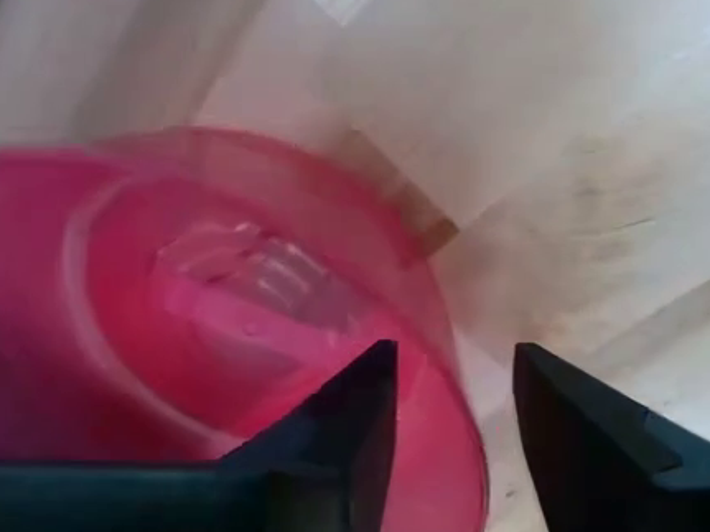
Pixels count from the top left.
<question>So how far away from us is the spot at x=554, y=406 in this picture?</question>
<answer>80 mm.</answer>
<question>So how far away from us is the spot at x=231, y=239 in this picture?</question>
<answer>126 mm.</answer>
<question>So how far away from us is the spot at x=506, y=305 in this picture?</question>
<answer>126 mm.</answer>
